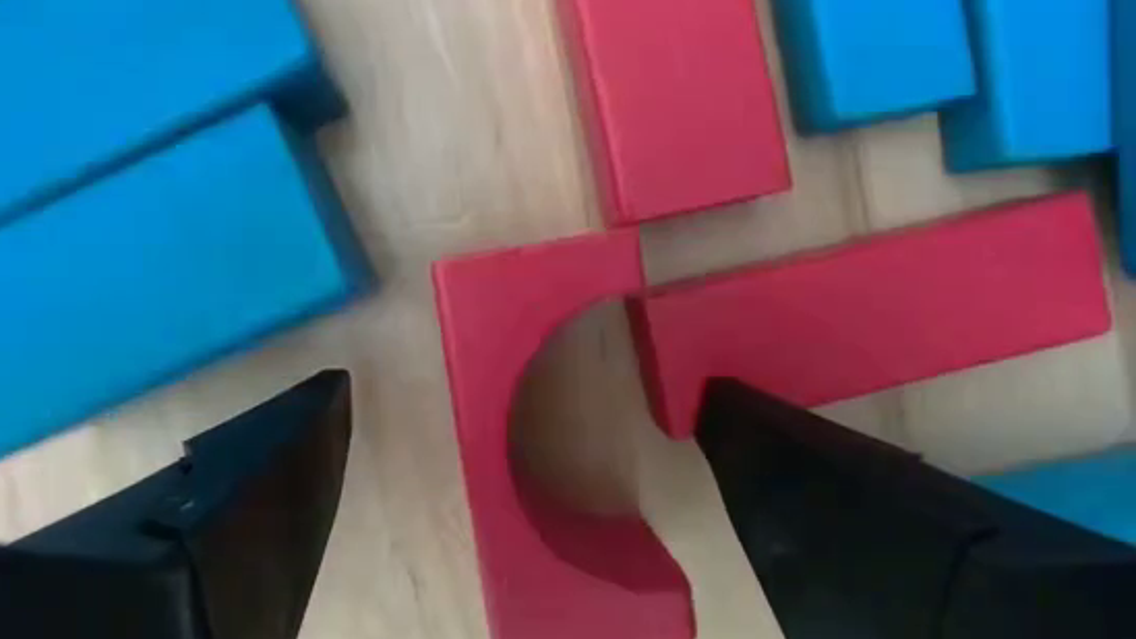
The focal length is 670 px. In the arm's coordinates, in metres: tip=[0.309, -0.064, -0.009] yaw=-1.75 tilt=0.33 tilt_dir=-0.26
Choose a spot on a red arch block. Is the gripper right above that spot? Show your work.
Red arch block: at (483, 410)
Spot straight below the gripper: (538, 404)
Error right in the picture ≈ -0.010 m
Error up in the picture ≈ 0.003 m
Picture right, in the arm's axes = (cos(yaw), sin(yaw)) = (cos(-1.75), sin(-1.75)) = (-0.178, -0.984)
Picture up, in the arm's axes = (-sin(yaw), cos(yaw)) = (0.984, -0.178)
Move = error right × picture right + error up × picture up = -0.010 × (-0.178, -0.984) + 0.003 × (0.984, -0.178) = (0.005, 0.009) m
New position = tip + move = (0.309, -0.064) + (0.005, 0.009) = (0.314, -0.055) m
Length of the move = √(0.005² + 0.009²) = 0.010 m
Lined up (within 0.02 m)? 0.010 < 0.02, so yes
